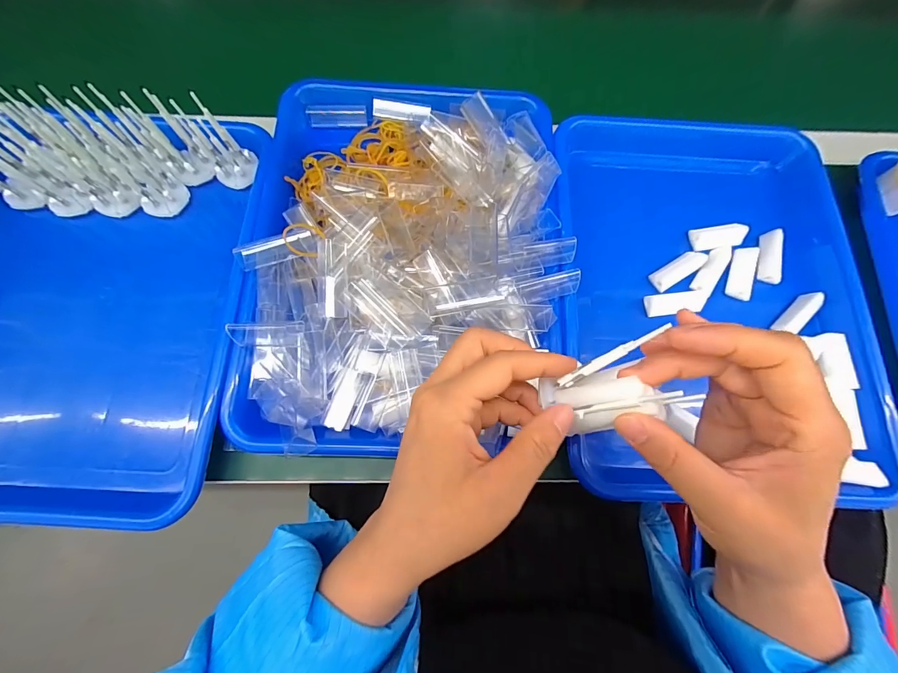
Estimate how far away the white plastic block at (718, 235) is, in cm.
34.0
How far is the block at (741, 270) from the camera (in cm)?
33.1
